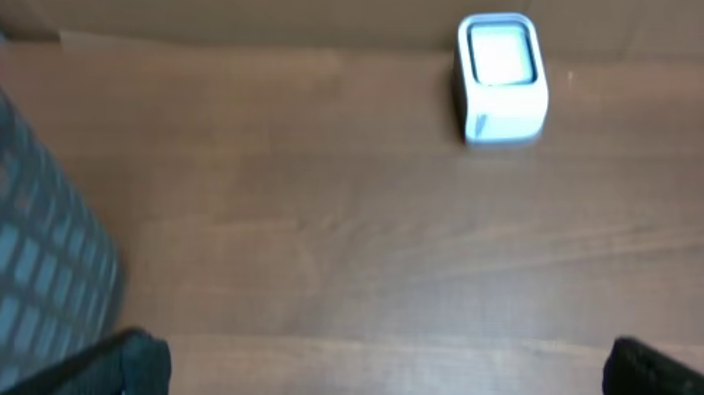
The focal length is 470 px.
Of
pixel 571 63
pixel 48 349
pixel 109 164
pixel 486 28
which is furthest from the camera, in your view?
pixel 571 63

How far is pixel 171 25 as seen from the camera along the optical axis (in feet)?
2.084

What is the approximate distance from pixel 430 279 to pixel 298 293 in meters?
0.130

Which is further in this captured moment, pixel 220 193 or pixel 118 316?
pixel 220 193

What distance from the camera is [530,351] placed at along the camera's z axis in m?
0.421

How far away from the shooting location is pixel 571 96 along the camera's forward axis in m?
0.568

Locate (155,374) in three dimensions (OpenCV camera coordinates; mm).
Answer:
(-41, 37, 101)

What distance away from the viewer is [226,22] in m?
0.622

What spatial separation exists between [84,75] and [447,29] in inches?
18.52

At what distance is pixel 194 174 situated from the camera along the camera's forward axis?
20.99 inches

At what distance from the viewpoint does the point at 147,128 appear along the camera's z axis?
22.35 inches

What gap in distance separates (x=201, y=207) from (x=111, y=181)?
11.1 cm

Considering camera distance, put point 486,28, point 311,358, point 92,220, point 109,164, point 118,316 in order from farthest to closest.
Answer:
1. point 109,164
2. point 486,28
3. point 118,316
4. point 311,358
5. point 92,220

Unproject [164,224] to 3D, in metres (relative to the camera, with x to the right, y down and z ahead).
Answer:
(-0.195, 0.028, 0.503)

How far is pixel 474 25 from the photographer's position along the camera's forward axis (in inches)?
20.20

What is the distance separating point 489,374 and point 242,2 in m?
0.513

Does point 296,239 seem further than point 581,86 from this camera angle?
No

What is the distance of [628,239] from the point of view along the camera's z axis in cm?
47.0

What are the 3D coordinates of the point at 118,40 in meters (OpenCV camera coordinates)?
(-0.314, -0.212, 0.646)

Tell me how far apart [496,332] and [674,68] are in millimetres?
447

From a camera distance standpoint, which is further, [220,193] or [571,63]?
[571,63]

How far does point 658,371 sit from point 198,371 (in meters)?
0.420

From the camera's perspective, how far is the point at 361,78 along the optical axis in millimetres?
595
